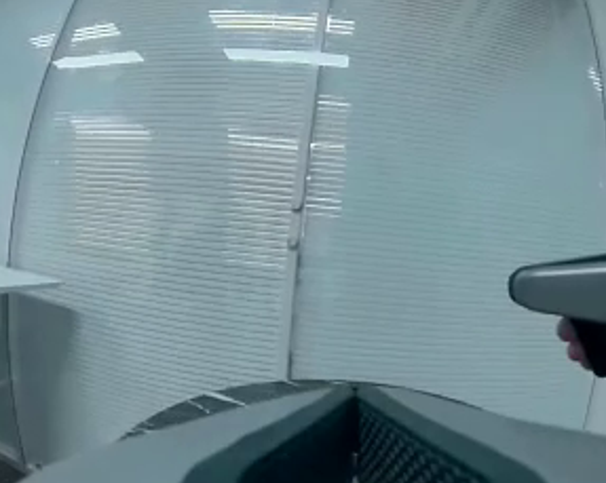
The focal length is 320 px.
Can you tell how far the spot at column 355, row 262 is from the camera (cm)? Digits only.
89.7

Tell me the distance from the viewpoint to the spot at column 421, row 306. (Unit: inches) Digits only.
34.3

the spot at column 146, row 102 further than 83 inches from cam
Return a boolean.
False

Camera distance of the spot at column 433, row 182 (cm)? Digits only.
87.7

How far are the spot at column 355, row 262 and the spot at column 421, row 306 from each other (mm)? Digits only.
232

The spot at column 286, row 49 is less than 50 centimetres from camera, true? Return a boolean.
False

